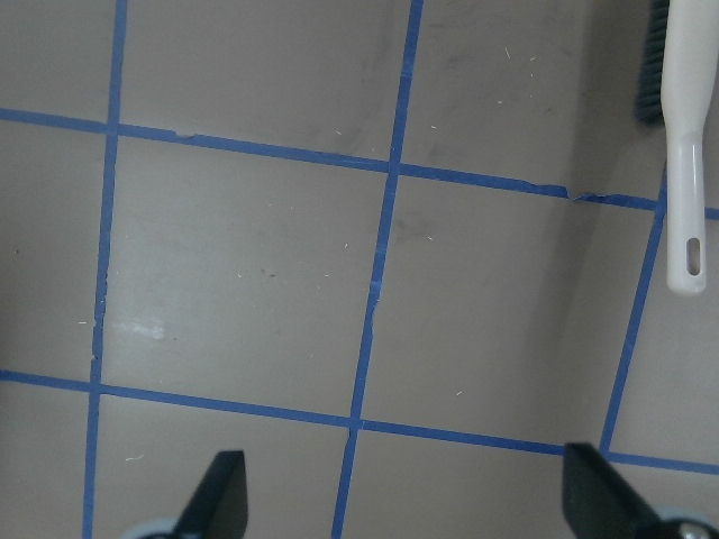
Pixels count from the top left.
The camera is 46 centimetres above the table.
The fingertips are 31 centimetres off the table.
